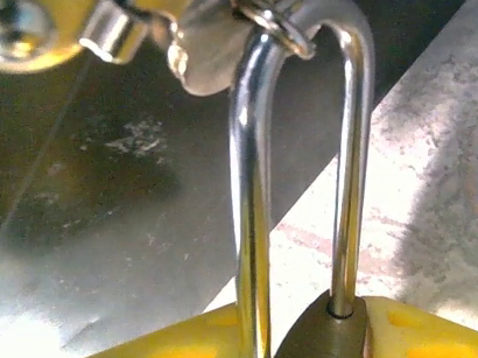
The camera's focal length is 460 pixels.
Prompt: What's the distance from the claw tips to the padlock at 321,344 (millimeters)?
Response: 17

